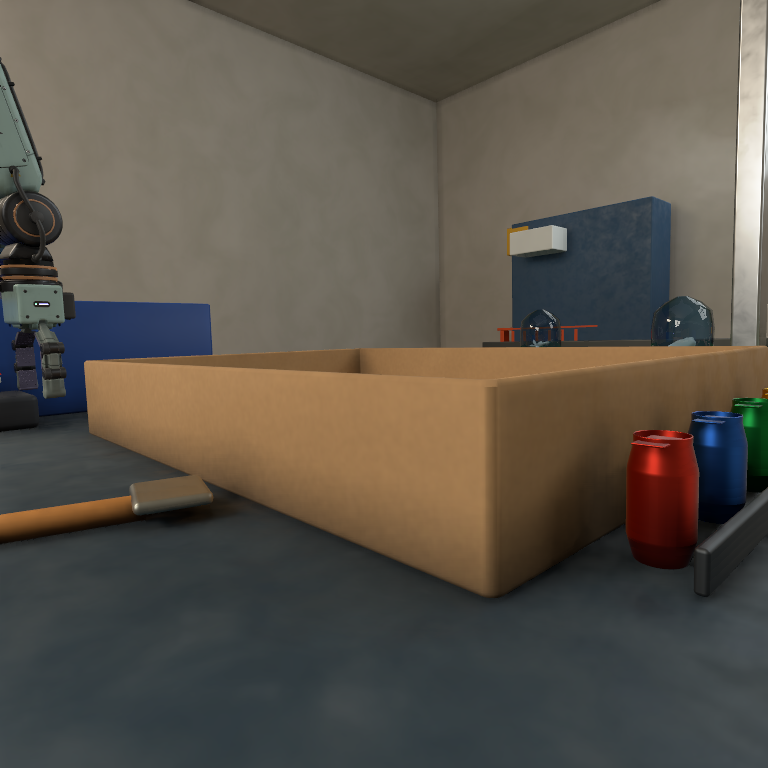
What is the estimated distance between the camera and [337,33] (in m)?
3.286

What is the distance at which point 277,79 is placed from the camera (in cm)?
332.2

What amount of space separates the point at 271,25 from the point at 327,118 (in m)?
0.612

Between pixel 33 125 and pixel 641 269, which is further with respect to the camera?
pixel 641 269

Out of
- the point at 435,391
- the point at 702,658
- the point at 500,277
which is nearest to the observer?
the point at 702,658

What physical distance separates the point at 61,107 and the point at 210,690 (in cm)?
314.4

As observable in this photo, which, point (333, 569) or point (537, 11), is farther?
point (537, 11)

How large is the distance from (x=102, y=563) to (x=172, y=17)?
347.7cm

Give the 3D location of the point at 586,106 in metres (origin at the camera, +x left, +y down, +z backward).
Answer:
(-1.294, -1.774, -3.409)

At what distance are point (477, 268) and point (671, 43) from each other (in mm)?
1767

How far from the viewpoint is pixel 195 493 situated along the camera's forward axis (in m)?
0.321

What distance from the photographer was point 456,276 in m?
4.291

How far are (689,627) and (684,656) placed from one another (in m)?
0.021

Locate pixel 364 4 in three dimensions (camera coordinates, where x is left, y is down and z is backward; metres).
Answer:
(0.110, -2.140, -3.008)

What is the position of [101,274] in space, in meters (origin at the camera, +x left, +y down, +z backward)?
(1.429, -0.554, -2.697)

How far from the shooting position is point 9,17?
2396 millimetres

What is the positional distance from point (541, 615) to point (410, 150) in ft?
14.314

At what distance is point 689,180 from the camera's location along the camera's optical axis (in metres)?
3.013

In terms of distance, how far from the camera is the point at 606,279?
3.102 meters

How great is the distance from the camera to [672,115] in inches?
120.07

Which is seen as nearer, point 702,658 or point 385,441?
point 702,658

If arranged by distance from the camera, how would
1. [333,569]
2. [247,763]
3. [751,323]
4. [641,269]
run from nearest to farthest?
[247,763]
[333,569]
[751,323]
[641,269]

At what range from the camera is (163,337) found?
946 millimetres
